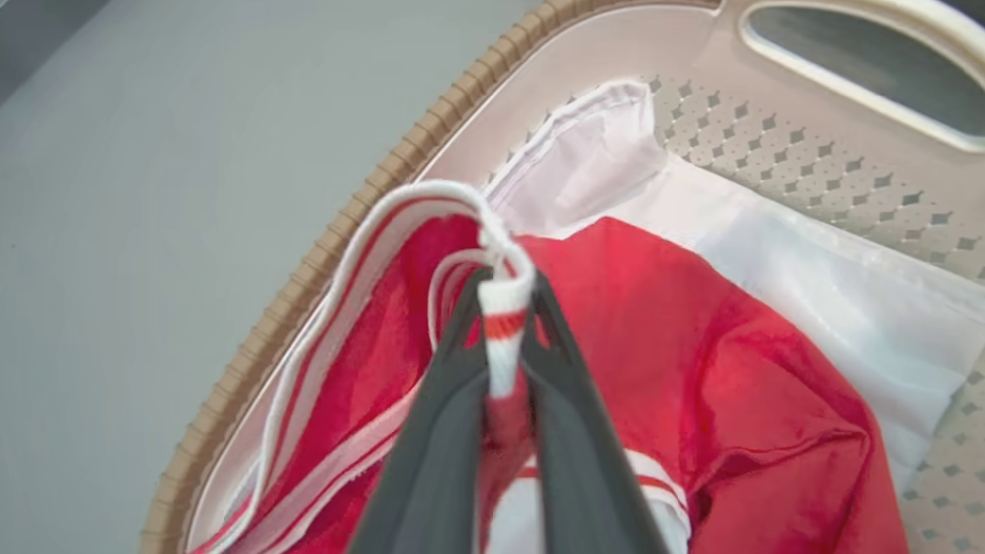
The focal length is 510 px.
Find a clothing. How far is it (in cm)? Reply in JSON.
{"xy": [897, 317], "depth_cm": 22.0}
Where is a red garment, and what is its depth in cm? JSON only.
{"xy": [738, 412], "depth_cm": 19.3}
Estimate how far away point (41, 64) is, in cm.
42.9
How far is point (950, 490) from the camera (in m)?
0.176
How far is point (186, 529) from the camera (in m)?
0.169
